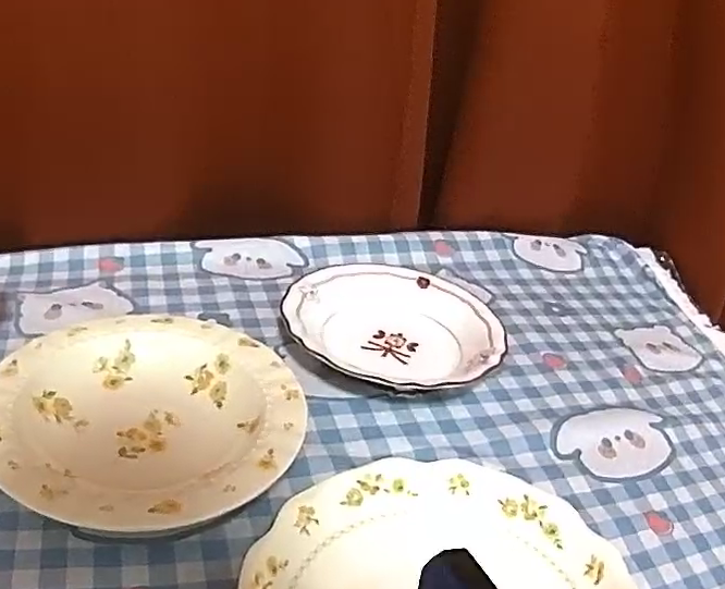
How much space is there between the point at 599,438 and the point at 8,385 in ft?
1.387

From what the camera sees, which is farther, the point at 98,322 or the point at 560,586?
the point at 98,322

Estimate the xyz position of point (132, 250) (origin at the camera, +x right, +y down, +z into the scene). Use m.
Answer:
(-0.218, -0.044, 0.614)

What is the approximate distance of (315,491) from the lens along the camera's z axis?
0.342 meters

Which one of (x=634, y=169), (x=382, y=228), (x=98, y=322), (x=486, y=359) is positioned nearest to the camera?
(x=98, y=322)

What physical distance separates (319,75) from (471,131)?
0.184 meters

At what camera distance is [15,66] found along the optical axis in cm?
50.3

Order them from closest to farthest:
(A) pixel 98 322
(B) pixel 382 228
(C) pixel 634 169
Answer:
(A) pixel 98 322, (B) pixel 382 228, (C) pixel 634 169

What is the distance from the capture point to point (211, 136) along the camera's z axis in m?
0.605

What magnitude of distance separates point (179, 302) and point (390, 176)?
0.849 feet

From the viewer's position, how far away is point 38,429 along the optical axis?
367 millimetres

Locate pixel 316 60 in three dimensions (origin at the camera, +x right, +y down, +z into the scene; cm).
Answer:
(-3.3, -21.5, 59.5)

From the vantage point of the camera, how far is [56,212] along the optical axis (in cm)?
59.2

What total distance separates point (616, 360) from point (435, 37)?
0.346 metres

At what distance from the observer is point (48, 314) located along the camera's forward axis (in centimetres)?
51.0

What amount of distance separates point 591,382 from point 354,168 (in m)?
0.305

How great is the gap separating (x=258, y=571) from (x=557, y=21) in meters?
0.611

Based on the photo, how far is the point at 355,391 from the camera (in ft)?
1.595

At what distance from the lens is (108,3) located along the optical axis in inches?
19.83

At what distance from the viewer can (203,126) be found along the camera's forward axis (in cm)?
59.7

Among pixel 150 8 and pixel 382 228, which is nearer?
pixel 150 8

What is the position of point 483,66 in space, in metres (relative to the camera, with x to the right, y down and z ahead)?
(0.136, -0.233, 0.666)

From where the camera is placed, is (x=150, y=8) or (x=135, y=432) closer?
(x=135, y=432)
